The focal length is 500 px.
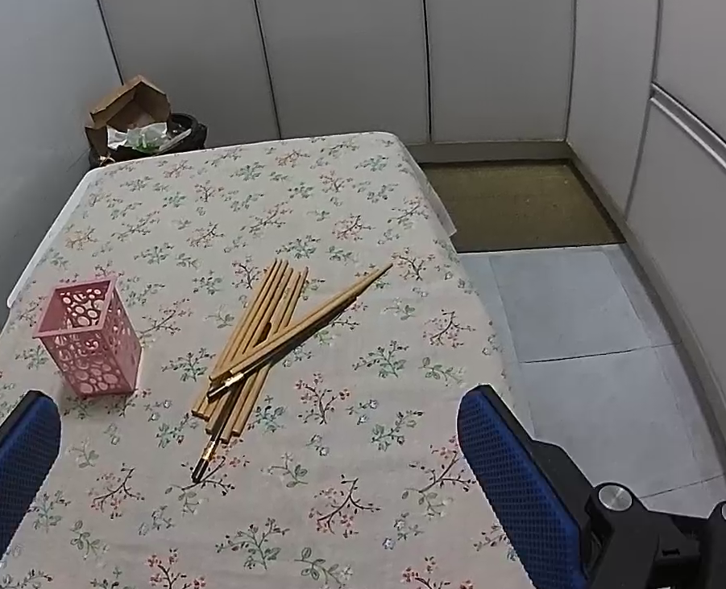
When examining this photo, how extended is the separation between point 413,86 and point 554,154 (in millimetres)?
468

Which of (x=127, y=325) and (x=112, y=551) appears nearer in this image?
(x=112, y=551)

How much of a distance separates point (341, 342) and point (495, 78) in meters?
0.959

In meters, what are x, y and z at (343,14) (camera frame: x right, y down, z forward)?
(-0.020, -0.655, 1.043)

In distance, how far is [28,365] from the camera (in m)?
0.487

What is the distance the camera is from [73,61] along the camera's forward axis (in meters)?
0.886

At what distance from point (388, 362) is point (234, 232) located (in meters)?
0.306

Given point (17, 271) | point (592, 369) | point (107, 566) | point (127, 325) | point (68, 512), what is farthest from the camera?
point (592, 369)

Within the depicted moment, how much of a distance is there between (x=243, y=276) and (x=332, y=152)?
307 mm

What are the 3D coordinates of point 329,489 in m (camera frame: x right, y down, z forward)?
(-0.022, 0.163, 0.393)

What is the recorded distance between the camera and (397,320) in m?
0.534

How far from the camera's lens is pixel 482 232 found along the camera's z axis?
3.759ft

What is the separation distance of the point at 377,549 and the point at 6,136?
0.873 metres

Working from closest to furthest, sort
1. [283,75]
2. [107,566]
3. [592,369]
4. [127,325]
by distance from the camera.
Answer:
[107,566], [127,325], [592,369], [283,75]

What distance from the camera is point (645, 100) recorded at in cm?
83.7

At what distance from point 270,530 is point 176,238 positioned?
0.447 meters

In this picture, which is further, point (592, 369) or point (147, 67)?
point (147, 67)

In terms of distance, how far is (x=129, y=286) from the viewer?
0.591 metres

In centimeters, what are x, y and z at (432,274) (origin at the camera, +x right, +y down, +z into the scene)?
(8.2, -2.2, 58.4)

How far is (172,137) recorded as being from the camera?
3.126 ft

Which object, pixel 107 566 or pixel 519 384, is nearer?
pixel 107 566

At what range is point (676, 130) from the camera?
0.748 m

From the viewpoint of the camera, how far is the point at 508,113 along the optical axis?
4.064ft
